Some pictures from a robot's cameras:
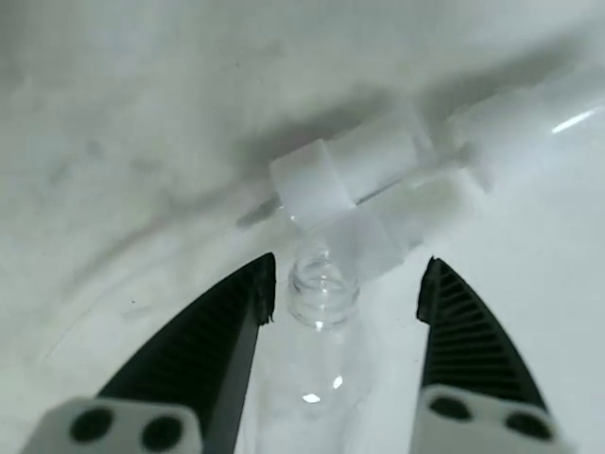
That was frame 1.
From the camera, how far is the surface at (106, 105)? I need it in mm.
140 millimetres

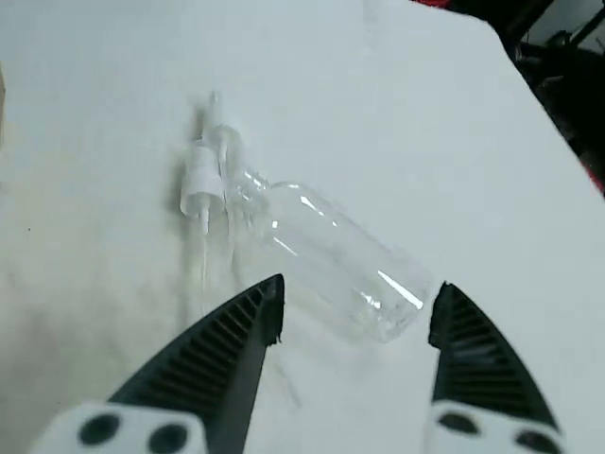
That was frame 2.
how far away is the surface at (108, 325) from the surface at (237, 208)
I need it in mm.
93 millimetres

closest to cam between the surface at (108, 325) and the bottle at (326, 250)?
the surface at (108, 325)

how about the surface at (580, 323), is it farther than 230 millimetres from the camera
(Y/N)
Y

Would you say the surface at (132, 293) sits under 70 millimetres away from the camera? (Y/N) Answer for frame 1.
N

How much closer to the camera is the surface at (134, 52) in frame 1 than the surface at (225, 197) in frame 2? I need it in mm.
115 millimetres

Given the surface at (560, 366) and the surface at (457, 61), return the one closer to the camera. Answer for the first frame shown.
the surface at (457, 61)

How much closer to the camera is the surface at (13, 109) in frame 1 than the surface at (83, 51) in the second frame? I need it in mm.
142 millimetres

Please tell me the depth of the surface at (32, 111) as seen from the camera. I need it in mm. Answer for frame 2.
243 millimetres

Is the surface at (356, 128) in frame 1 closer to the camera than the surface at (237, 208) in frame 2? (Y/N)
Y

